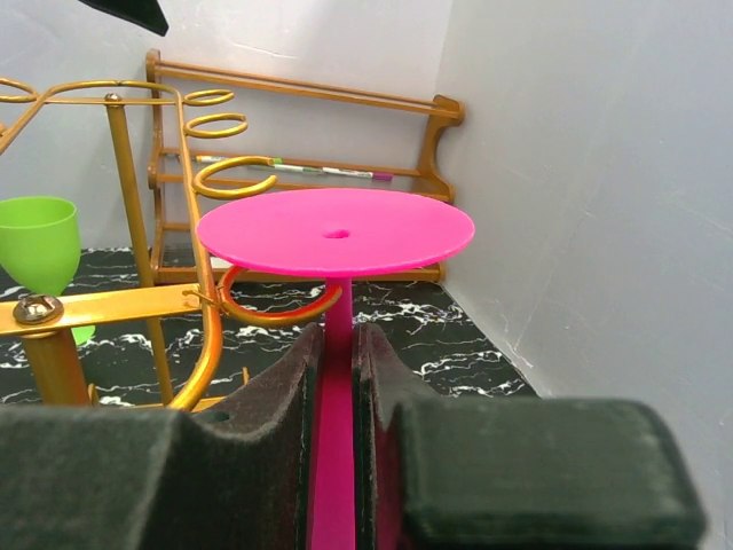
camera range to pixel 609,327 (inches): 21.0
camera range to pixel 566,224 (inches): 23.3
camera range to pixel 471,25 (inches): 29.2
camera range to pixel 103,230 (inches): 30.7
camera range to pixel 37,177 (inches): 27.7
